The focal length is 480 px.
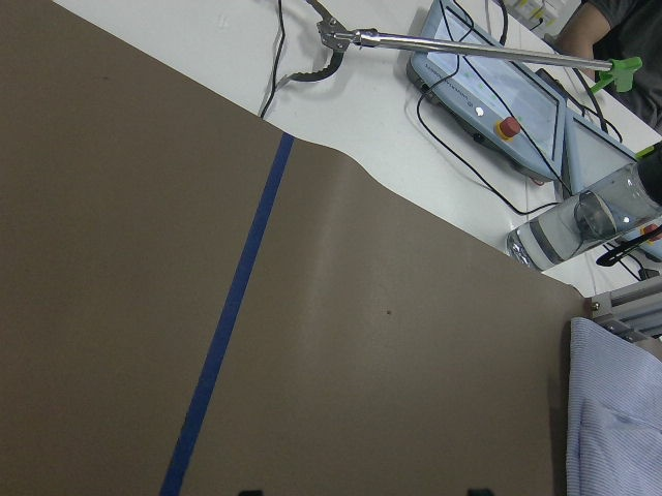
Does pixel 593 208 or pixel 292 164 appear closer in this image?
pixel 292 164

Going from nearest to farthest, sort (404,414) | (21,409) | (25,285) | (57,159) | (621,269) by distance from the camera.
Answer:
1. (21,409)
2. (25,285)
3. (57,159)
4. (404,414)
5. (621,269)

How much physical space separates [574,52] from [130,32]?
116.6 cm

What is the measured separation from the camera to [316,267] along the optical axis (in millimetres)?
359

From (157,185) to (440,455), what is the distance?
0.902ft

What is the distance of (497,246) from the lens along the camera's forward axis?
65.2cm

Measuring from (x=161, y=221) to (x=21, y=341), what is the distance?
10.5 cm

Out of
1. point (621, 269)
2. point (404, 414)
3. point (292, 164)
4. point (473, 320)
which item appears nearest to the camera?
point (404, 414)

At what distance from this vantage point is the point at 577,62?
0.855 metres

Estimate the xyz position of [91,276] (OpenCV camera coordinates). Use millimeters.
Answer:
(-138, 15, 276)

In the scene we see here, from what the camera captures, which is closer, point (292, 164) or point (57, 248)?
point (57, 248)

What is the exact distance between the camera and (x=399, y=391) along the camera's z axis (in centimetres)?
35.4

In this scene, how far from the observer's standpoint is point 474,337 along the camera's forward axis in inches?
16.36

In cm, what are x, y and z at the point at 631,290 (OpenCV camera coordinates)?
(30.3, 4.0, 48.5)

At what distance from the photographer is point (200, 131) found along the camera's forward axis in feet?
1.162

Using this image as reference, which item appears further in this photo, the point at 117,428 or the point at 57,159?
the point at 57,159

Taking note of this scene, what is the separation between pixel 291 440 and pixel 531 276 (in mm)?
312

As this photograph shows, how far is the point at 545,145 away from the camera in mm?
768

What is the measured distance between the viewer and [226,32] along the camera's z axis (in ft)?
1.827

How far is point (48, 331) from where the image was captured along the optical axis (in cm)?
25.4

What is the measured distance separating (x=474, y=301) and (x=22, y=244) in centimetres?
34.7

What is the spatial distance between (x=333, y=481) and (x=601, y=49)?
1440 millimetres

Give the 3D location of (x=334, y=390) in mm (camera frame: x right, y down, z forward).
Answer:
(2, 95, 327)
